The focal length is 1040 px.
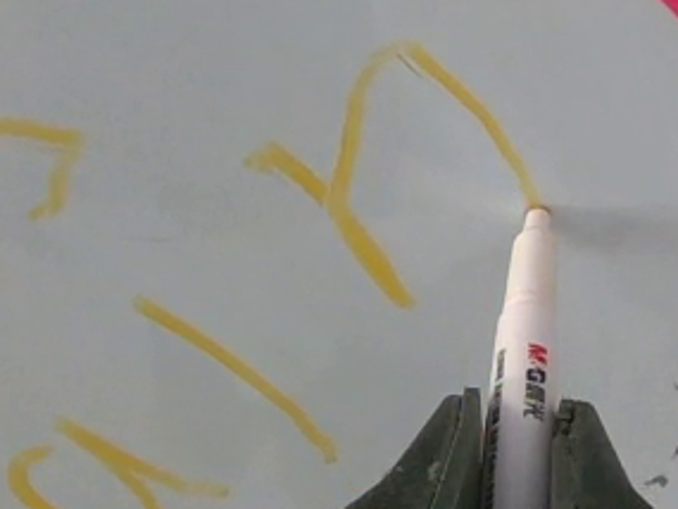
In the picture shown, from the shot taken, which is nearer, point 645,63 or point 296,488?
point 645,63

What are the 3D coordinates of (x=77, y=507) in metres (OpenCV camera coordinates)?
(-0.046, 0.046, 0.197)

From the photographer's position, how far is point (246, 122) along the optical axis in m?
0.166

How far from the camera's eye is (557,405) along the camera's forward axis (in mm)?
131

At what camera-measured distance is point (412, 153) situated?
172 millimetres

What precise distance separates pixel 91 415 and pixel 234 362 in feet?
0.083

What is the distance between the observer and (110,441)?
0.192 m

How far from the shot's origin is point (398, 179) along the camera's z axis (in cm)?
17.5

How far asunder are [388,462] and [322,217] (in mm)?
55

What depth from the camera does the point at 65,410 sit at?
187 mm

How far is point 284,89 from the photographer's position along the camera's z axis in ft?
0.538

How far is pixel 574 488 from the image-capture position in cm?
10.1

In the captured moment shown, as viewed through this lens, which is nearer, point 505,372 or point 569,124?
point 505,372

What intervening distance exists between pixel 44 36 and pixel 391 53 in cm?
4.9

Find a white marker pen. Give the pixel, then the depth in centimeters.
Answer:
[524,322], 15.8 centimeters

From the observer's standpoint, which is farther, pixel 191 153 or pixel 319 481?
pixel 319 481

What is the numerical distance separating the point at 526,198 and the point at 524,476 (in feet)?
0.243

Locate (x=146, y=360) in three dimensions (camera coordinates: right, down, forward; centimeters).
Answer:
(-3.2, 1.8, 18.5)
